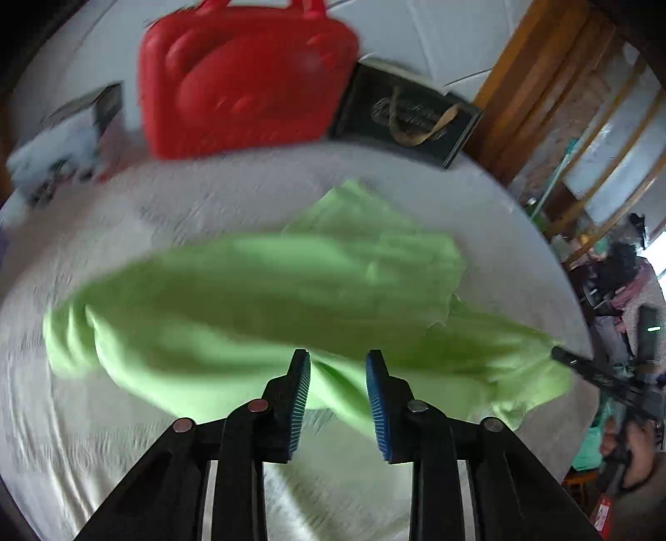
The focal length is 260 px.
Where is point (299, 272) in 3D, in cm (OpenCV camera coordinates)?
(-3.4, -0.9, 23.9)

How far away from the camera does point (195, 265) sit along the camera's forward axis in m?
0.22

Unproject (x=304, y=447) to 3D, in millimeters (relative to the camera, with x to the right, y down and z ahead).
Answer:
(-23, 121, 158)

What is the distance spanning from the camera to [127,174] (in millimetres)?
238

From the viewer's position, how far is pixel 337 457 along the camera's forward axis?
0.522ft

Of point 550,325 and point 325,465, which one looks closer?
point 325,465

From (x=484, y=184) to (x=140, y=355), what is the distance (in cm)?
63.8

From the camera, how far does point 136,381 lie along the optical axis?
0.15m

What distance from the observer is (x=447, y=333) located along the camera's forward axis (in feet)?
0.80

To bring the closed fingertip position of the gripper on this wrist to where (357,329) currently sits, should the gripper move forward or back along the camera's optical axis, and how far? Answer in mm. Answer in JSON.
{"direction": "forward", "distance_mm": 94}

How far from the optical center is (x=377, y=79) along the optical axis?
314 millimetres

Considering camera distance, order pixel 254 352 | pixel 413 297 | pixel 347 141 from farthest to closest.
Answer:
pixel 347 141 > pixel 413 297 > pixel 254 352

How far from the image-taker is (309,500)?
13.6 centimetres

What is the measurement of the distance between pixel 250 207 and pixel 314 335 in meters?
0.15

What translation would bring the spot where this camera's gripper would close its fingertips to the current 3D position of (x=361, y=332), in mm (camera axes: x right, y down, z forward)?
(23, 10, 93)

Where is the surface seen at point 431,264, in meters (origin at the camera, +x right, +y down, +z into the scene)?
(0.113, -0.021, 0.288)

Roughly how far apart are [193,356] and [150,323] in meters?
0.05

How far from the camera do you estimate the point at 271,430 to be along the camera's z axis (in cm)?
7.0

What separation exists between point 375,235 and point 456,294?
116mm

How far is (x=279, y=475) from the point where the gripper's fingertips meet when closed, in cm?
11.2

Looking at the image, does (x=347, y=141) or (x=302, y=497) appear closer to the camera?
(x=302, y=497)

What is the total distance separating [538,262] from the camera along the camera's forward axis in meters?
0.38

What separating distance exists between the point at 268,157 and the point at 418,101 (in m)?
0.28

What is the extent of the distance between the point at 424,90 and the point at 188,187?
0.40m

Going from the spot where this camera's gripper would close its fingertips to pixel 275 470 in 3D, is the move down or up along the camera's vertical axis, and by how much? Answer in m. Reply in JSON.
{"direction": "down", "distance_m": 0.100}

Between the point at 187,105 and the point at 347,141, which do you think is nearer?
the point at 187,105

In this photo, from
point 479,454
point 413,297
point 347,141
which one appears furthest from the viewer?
point 347,141
